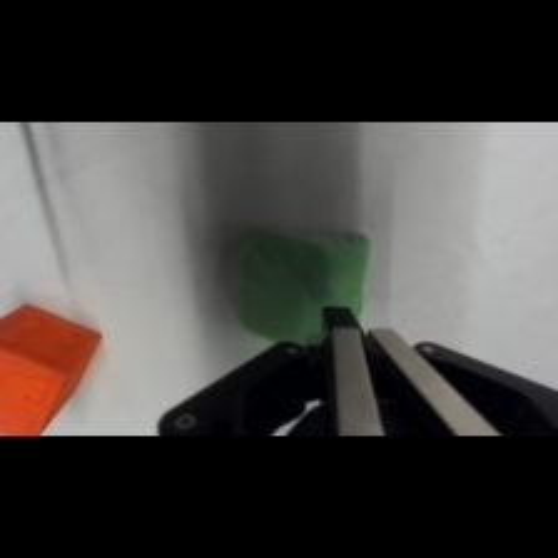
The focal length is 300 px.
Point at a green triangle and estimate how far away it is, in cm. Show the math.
Pixel: (292, 280)
Edges: (238, 284), (362, 291)
Apparent size = sqrt((362 - 238)**2 + (291 - 284)**2) = 124 px
Actual size ~ 8.7 cm
Depth = focal length * actual size / apparent size = 300 * 8.7 / 124 = 21.0 cm
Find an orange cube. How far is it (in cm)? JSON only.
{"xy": [38, 374], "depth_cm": 17.7}
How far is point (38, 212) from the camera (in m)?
0.20
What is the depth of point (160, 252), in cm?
21.6
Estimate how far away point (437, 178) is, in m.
0.23
